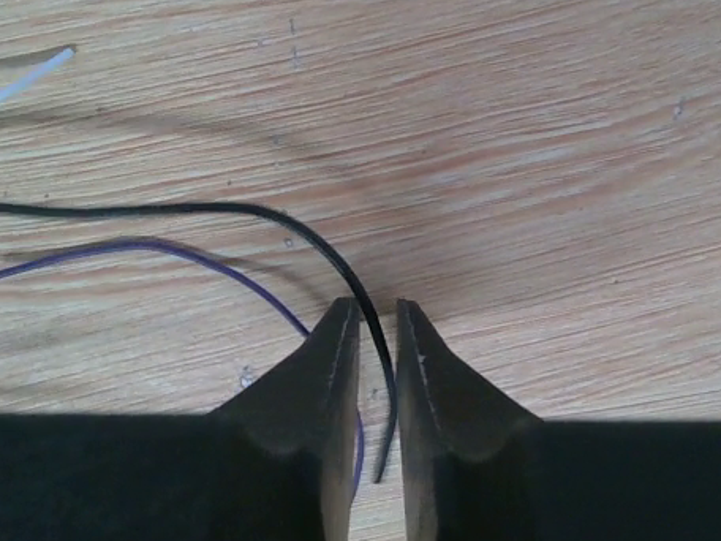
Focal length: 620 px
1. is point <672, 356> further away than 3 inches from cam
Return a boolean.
true
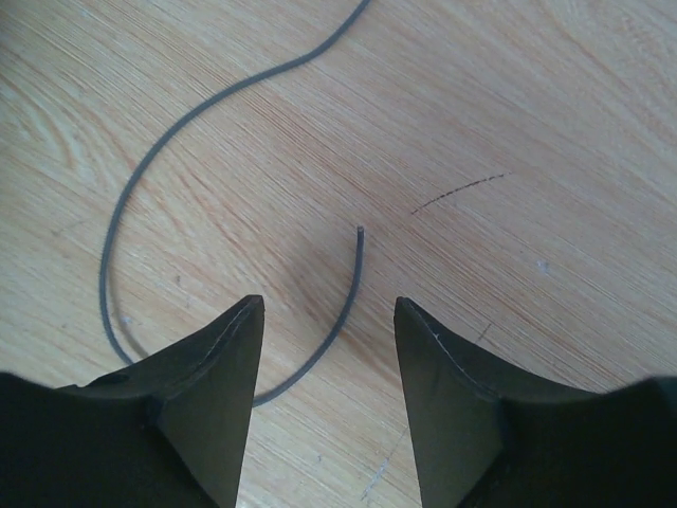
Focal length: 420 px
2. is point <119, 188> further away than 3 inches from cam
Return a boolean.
true
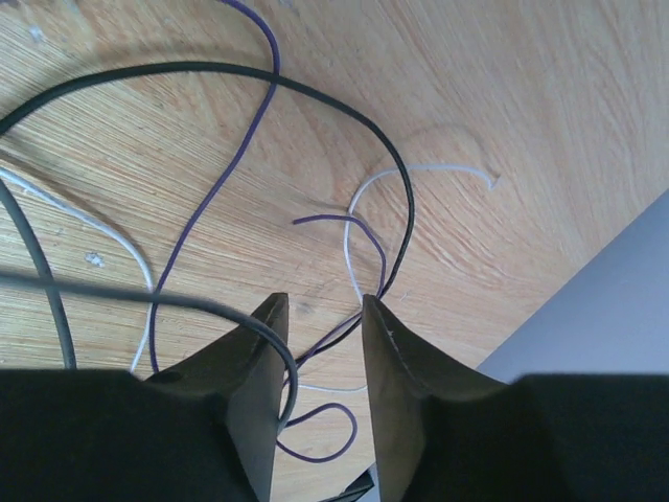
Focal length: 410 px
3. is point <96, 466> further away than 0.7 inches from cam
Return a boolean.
true
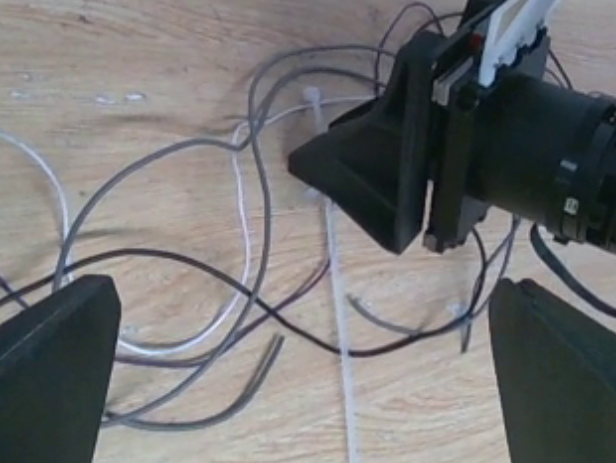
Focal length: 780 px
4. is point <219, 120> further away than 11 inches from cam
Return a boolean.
true
